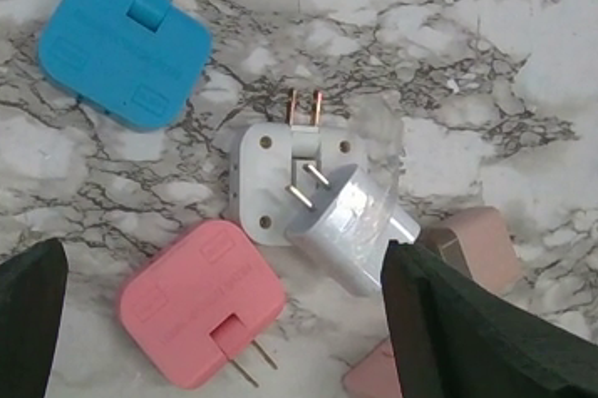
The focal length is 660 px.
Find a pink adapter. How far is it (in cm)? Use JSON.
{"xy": [210, 293], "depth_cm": 28.3}
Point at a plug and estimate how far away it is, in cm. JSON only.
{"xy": [344, 226], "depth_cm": 27.7}
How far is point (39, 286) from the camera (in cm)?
13.0
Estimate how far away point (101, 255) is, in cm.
28.4
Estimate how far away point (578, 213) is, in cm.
38.1
